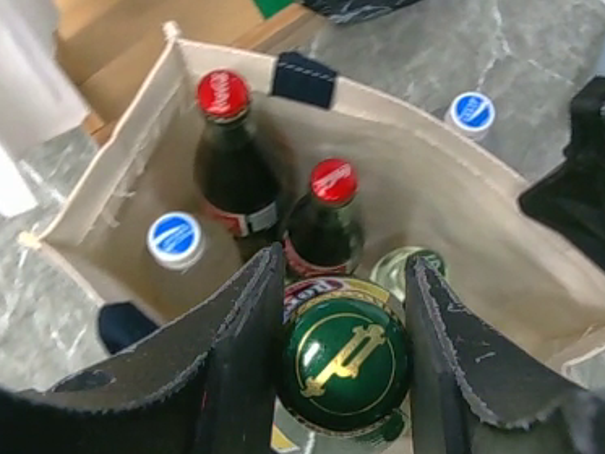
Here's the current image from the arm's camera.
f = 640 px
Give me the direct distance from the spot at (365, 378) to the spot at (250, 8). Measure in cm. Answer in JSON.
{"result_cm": 61.8}
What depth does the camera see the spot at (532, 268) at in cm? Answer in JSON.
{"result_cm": 39.8}
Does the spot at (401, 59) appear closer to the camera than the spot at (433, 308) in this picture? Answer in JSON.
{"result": false}
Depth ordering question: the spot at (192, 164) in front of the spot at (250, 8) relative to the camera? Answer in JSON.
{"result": true}
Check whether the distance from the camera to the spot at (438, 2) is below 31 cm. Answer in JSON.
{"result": false}
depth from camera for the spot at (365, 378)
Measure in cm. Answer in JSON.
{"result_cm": 11.6}
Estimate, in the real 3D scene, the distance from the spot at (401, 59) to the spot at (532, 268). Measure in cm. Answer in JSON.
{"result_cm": 33.8}
